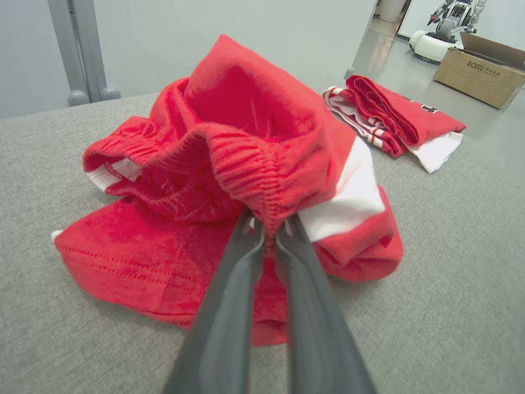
is the cardboard box at pixel (485, 70) thinner than 70 cm across -> Yes.
wondering how long the cardboard box at pixel (485, 70) is
A rough figure will do. -> Estimated 60 cm.
